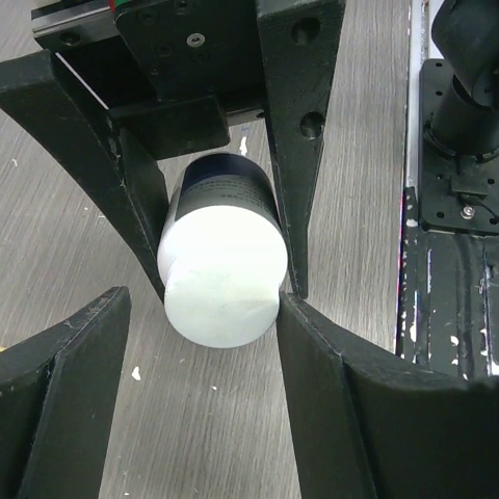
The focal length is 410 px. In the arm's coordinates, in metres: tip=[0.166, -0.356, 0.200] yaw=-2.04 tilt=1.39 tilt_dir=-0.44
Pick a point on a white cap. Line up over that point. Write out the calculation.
White cap: pixel (219, 279)
Going straight down, the gripper lands at: (239, 390)
Offset right in the image ≈ 0.009 m, after correcting for the viewing angle (in raw pixels, the point is left of the landing spot)
Offset up in the image ≈ -0.001 m
Image right, in the arm's axes = (cos(yaw), sin(yaw)) = (cos(-2.04), sin(-2.04)) = (-0.452, -0.892)
Image up, in the arm's axes = (-sin(yaw), cos(yaw)) = (0.892, -0.452)
Move = offset right × image right + offset up × image up = 0.009 × (-0.452, -0.892) + (-0.001) × (0.892, -0.452) = (-0.005, -0.008) m
Target = tip + move = (0.166, -0.356) + (-0.005, -0.008) = (0.161, -0.364) m
Length of the move = √((-0.005)² + (-0.008)²) = 0.009 m
Lined up before moving (within 0.02 m)? 0.009 < 0.02, so yes
